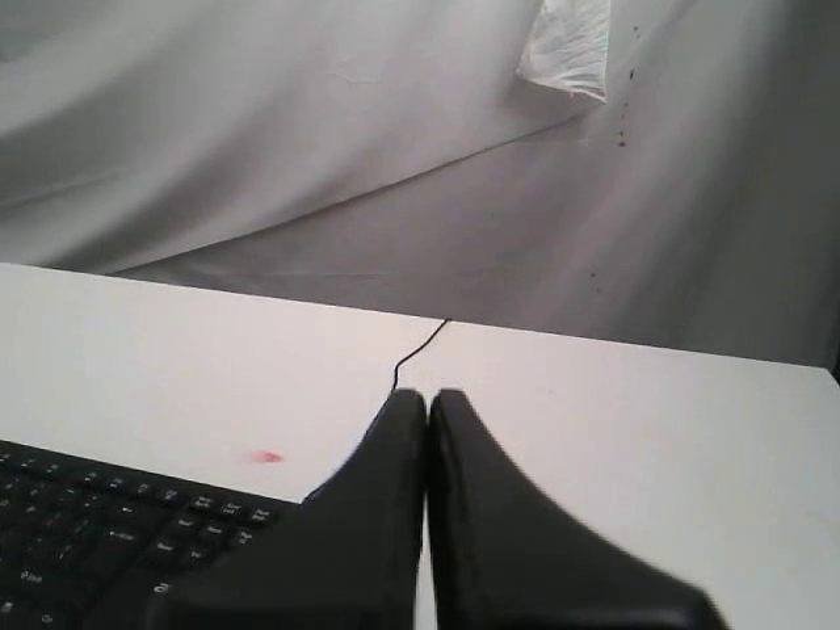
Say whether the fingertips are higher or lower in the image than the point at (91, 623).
higher
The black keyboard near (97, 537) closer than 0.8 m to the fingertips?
yes
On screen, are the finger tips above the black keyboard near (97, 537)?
yes
